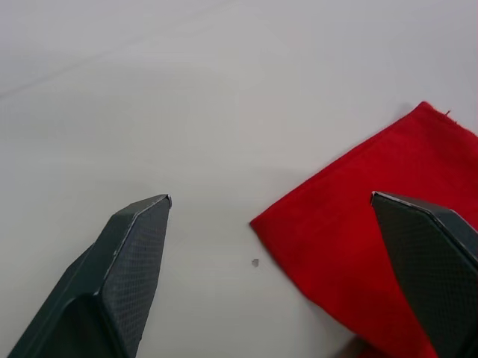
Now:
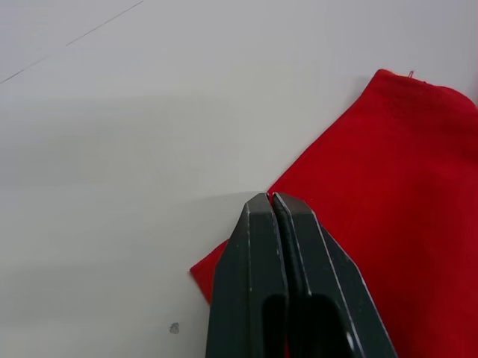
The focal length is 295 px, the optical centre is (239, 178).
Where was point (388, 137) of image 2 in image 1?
[437, 157]
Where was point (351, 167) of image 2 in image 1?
[405, 174]
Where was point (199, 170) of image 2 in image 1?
[291, 151]
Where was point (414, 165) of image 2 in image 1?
[453, 182]
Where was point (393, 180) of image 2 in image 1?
[436, 191]
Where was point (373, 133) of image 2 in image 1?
[425, 151]
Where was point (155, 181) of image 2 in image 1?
[257, 153]
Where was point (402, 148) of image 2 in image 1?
[446, 167]
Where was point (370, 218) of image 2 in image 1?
hidden
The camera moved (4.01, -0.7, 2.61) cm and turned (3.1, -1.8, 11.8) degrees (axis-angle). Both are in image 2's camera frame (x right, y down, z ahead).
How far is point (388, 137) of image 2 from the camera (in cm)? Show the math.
Match in image 1: (437, 157)
Lens distortion: small
With the camera's turn undone = (437, 157) rotated by (-3.1, 1.8, -11.8) degrees = (442, 131)
Shift in x = 442 - 388 = 54 px
Pixels from centre = 442 - 239 = 203 px
Depth = (focal length * move right - pixels from centre * move ahead) / shift = (295 * 4.01 - 203 * 2.61) / 54 = (1182.95 - 529.83) / 54 = 653.12 / 54 = 12.1 cm
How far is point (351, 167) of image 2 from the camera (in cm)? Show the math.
Match in image 1: (405, 174)
Lens distortion: small
With the camera's turn undone = (405, 174) rotated by (-3.1, 1.8, -11.8) degrees = (414, 155)
Shift in x = 414 - 351 = 63 px
Pixels from centre = 414 - 239 = 175 px
Depth = (focal length * move right - pixels from centre * move ahead) / shift = (295 * 4.01 - 175 * 2.61) / 63 = (1182.95 - 456.75) / 63 = 726.2 / 63 = 11.5 cm
